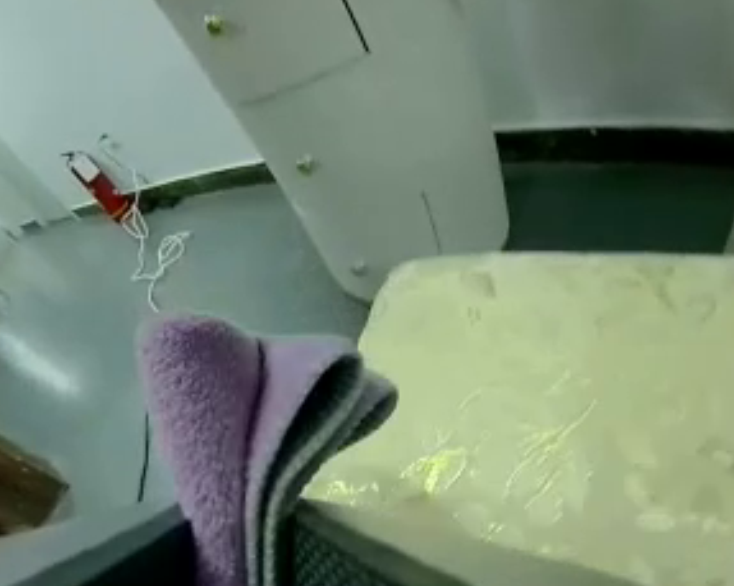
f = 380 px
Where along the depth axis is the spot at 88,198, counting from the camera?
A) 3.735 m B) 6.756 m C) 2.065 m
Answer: C) 2.065 m
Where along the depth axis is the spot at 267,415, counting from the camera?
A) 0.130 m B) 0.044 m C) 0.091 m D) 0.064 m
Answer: C) 0.091 m
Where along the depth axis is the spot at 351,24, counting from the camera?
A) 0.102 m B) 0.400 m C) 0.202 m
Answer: B) 0.400 m
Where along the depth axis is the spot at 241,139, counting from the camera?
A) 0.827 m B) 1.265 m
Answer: B) 1.265 m
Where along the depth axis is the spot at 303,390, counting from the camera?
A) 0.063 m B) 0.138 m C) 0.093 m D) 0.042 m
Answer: C) 0.093 m
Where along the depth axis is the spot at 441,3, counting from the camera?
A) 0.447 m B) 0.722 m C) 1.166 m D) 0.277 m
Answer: A) 0.447 m
